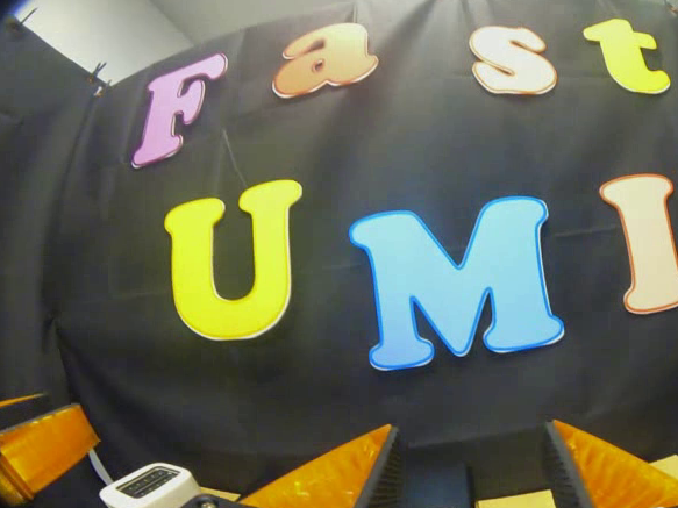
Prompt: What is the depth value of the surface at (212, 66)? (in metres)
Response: 0.825 m

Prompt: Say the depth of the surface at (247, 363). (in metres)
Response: 0.689 m

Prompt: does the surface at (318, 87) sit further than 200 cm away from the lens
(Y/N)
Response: N

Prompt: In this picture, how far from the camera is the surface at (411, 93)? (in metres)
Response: 0.685 m

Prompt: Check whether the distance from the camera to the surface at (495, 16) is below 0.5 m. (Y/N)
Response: N

